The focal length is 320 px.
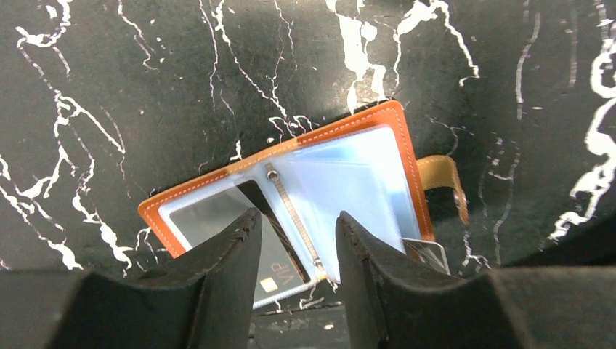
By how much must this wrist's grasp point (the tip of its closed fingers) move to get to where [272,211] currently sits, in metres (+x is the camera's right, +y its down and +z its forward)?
(-0.015, 0.002, 0.031)

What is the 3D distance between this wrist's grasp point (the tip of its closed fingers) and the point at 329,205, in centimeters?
4.2

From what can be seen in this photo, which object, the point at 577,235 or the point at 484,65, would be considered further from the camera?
the point at 577,235

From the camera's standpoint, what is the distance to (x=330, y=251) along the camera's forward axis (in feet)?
0.68

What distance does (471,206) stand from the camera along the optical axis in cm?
20.4

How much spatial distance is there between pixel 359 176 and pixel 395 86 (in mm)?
52

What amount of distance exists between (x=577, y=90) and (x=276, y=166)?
0.563ft

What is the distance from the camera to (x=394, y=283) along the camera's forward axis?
6.2 cm

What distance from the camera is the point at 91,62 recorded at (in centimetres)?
14.9

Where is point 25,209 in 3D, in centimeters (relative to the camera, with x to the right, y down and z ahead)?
(-16.4, 1.9, 18.4)

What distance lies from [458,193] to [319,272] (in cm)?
10.2

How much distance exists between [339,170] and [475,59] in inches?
3.55

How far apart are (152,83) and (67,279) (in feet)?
0.47

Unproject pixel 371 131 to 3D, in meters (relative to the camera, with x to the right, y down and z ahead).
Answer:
(0.037, -0.025, 0.169)

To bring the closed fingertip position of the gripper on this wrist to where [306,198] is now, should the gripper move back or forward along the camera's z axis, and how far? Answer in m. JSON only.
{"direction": "forward", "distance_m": 0.036}

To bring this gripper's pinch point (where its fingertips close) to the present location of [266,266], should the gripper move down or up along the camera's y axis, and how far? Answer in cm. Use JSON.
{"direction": "down", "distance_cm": 3.9}

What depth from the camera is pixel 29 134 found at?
0.16 m

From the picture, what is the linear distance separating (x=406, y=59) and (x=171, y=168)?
0.14 meters

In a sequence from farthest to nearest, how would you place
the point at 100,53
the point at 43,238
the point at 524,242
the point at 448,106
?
the point at 524,242 > the point at 43,238 > the point at 448,106 > the point at 100,53

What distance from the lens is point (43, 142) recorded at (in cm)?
16.6

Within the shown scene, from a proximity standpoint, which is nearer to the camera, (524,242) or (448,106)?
(448,106)

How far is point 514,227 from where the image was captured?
0.21 m

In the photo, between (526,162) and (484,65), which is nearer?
(484,65)

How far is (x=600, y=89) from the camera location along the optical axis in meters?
0.17

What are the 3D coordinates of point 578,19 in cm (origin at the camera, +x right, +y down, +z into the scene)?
(13.7, -7.8, 15.5)

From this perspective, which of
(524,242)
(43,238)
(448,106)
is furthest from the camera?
(524,242)

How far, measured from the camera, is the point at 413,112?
0.17 m
